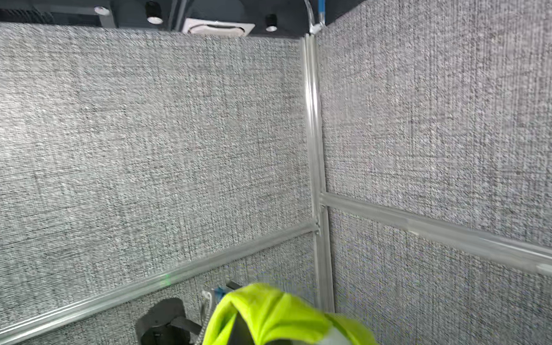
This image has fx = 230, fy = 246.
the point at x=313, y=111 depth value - 74.2 centimetres
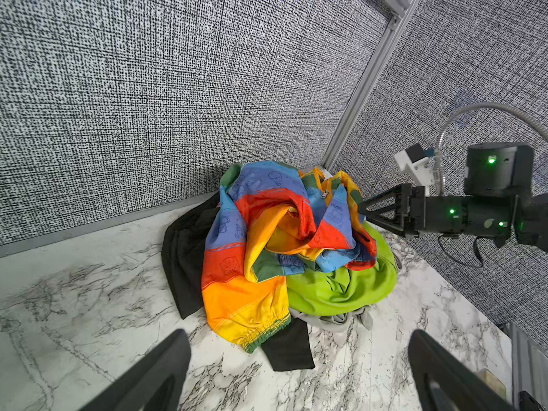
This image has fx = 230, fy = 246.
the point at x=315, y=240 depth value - 31.9 centimetres
